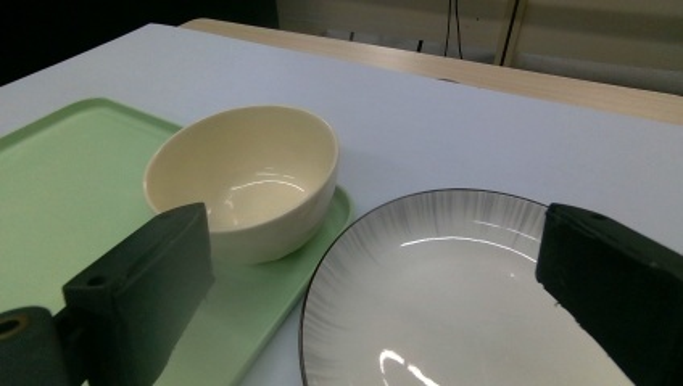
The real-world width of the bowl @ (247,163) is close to 11.2 centimetres.
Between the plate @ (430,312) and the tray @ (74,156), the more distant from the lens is the tray.
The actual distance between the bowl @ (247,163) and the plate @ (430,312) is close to 17.4 centimetres.
